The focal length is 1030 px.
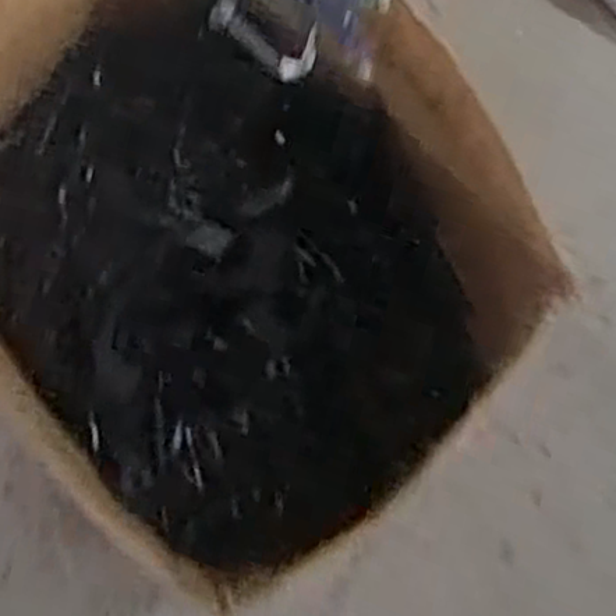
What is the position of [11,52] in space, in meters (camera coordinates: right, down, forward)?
(-0.181, -0.156, 0.611)

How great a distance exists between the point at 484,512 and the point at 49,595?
28.1 cm

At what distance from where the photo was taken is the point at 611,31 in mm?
717

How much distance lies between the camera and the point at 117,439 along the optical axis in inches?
24.07

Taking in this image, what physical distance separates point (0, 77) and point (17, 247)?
106 mm

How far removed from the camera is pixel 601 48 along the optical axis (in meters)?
0.719

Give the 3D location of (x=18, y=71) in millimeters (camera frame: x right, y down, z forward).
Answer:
(-182, -148, 632)

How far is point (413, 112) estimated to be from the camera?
0.580m

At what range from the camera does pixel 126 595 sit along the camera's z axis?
0.662 meters

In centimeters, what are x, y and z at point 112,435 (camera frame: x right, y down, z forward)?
(-11.5, 7.4, 61.2)

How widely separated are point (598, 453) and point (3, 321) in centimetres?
38.6

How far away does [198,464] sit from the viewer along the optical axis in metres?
0.609

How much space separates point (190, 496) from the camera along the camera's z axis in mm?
604

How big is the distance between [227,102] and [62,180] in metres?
0.115

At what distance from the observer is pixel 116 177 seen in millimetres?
641

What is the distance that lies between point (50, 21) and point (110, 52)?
4.6cm

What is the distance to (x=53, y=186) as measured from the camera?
0.640 meters

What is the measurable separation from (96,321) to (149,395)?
0.056 meters
